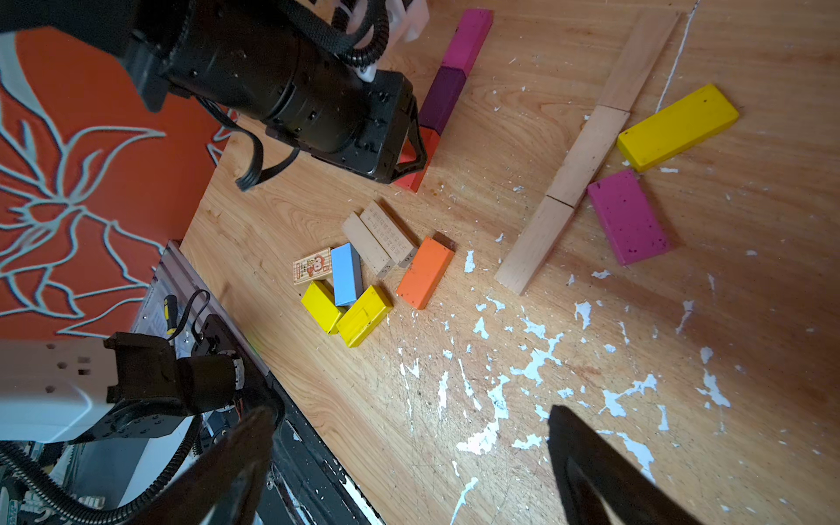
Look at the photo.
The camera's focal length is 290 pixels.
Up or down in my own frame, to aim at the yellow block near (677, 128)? Up
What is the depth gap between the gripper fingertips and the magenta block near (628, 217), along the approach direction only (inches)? 5.4 inches
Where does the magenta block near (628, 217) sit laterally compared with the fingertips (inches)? Right by 6.0 inches
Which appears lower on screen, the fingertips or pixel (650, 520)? Pixel (650, 520)
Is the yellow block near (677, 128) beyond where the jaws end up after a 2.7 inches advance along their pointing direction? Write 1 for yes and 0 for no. 1
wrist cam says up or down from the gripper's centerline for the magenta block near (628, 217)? Up
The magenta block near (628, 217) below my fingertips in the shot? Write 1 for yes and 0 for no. 0
